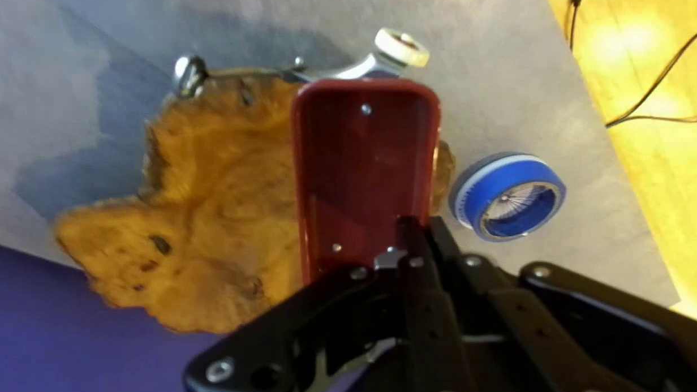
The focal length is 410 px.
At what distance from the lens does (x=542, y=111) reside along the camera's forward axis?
14.53 inches

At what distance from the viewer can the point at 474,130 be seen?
369mm

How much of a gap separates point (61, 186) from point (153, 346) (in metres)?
0.193

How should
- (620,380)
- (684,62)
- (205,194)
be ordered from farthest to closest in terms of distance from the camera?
(684,62), (205,194), (620,380)

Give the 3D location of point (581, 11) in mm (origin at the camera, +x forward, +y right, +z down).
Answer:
(1192, 665, -526)

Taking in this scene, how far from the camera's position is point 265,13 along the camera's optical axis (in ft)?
0.851

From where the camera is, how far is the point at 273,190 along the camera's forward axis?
0.354 metres

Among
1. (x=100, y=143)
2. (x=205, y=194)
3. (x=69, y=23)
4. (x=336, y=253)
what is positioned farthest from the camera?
(x=205, y=194)

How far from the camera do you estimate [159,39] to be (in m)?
0.255

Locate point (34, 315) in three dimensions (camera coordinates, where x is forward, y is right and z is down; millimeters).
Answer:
(350, -267, 102)

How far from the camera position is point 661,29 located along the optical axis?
129.7 cm

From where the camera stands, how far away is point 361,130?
16.3 cm

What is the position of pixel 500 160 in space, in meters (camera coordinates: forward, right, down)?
(0.396, 0.145, -0.033)

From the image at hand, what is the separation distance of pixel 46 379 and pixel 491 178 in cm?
41.7

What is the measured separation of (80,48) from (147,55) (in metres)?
0.037

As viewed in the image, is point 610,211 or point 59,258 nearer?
point 59,258

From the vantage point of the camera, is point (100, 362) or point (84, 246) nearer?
point (84, 246)

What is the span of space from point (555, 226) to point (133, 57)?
47.4cm

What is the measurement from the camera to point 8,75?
251mm

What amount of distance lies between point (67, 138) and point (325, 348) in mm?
274

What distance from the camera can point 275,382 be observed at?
8.7cm

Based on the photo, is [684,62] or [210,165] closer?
[210,165]

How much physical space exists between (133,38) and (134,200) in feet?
0.344
